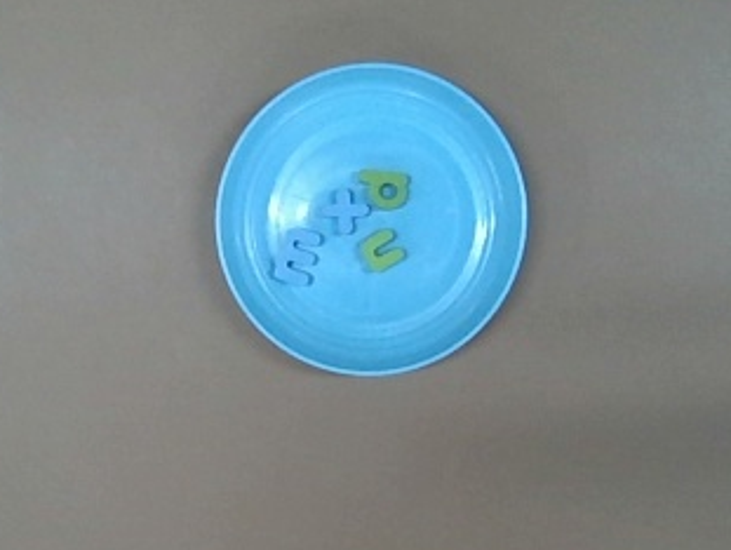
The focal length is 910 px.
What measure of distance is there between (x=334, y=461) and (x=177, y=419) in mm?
114

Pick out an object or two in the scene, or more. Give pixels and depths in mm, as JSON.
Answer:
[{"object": "blue plate", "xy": [372, 339], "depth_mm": 613}]

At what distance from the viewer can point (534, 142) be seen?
62.4cm

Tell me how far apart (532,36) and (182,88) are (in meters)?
0.232

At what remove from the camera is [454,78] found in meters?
0.621

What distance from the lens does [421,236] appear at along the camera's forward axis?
24.26 inches

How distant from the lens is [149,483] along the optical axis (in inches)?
24.56

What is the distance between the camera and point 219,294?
621 millimetres

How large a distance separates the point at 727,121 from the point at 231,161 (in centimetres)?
32.3

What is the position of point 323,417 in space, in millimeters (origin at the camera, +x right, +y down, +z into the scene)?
(-30, 99, 626)

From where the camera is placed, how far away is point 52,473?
62.2cm

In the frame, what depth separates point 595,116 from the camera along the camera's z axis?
0.624 m

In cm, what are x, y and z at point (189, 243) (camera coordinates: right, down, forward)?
(-12.1, -2.1, 61.9)

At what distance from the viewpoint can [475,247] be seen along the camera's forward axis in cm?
61.3

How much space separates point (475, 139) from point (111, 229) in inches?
9.84
